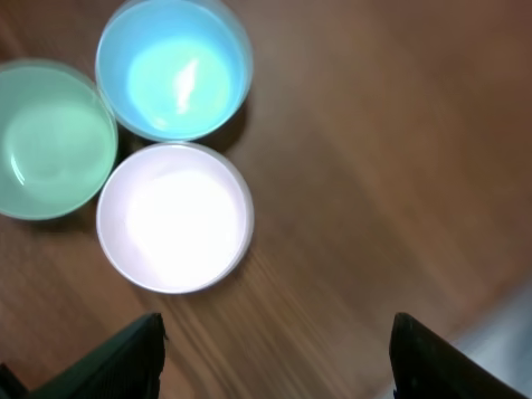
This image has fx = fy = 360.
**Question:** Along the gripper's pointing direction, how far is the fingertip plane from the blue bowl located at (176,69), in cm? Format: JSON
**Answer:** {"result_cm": 28.3}

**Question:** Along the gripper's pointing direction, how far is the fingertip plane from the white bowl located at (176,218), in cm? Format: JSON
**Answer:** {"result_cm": 22.0}

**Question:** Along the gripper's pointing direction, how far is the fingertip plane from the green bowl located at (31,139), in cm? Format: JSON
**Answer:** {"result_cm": 23.7}

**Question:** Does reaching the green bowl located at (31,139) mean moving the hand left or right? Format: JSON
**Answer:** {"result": "left"}

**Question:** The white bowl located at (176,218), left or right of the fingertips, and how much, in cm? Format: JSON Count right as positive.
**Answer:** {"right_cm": -9.5}

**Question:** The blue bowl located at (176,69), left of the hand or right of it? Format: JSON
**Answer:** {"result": "left"}

